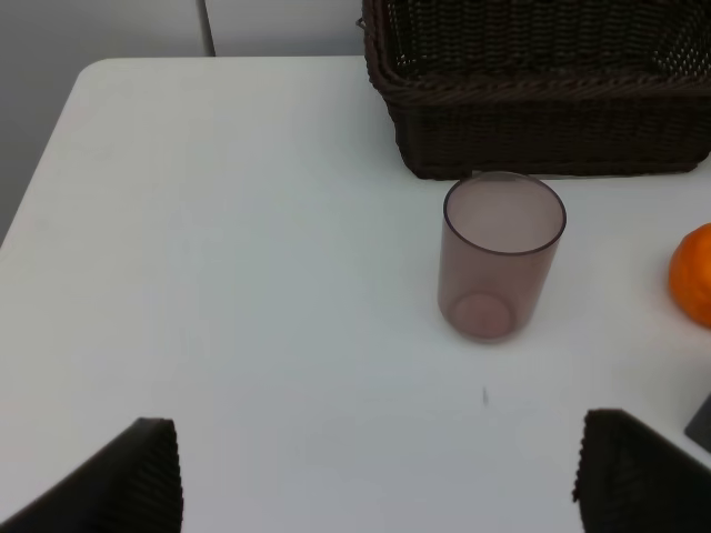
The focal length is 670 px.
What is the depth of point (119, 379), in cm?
42.1
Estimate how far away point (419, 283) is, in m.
0.470
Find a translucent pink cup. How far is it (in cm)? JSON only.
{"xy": [500, 255], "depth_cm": 36.3}
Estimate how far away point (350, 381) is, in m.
0.420
